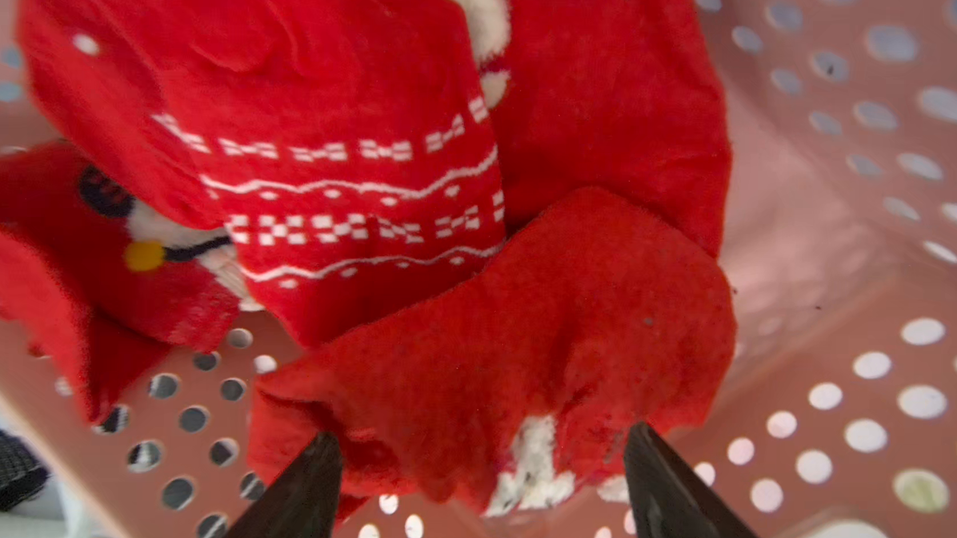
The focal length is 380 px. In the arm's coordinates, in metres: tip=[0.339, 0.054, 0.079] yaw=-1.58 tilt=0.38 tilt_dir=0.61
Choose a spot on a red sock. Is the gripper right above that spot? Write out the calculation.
Red sock: pixel (500, 346)
Going straight down, the gripper lands at: (480, 451)
Error right in the image ≈ 0.003 m
Error up in the image ≈ 0.023 m
Image right, in the arm's axes = (cos(yaw), sin(yaw)) = (cos(-1.58), sin(-1.58)) = (-0.009, -1.000)
Image up, in the arm's axes = (-sin(yaw), cos(yaw)) = (1.000, -0.009)
Move = error right × image right + error up × image up = 0.003 × (-0.009, -1.000) + 0.023 × (1.000, -0.009) = (0.023, -0.003) m
New position = tip + move = (0.339, 0.054) + (0.023, -0.003) = (0.362, 0.051) m
Distance to move = √(0.023² + (-0.003)²) = 0.023 m
Lined up (within 0.02 m)? 0.023 ≥ 0.02, so no
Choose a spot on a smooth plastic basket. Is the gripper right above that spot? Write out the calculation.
Smooth plastic basket: pixel (795, 248)
Going straight down, the gripper lands at: (480, 451)
Error right in the image ≈ 0.093 m
Error up in the image ≈ 0.041 m
Image right, in the arm's axes = (cos(yaw), sin(yaw)) = (cos(-1.58), sin(-1.58)) = (-0.009, -1.000)
Image up, in the arm's axes = (-sin(yaw), cos(yaw)) = (1.000, -0.009)
Move = error right × image right + error up × image up = 0.093 × (-0.009, -1.000) + 0.041 × (1.000, -0.009) = (0.040, -0.093) m
New position = tip + move = (0.339, 0.054) + (0.040, -0.093) = (0.379, -0.039) m
Distance to move = √(0.040² + (-0.093)²) = 0.101 m
Lined up (within 0.02 m)? 0.101 ≥ 0.02, so no
